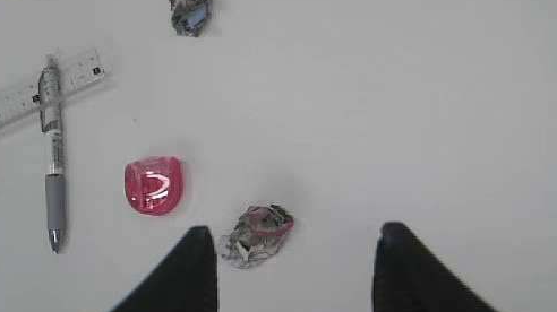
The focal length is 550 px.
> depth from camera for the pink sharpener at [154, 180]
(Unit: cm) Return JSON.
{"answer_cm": 38.3}
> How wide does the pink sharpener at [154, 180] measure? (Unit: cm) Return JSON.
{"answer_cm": 3.9}
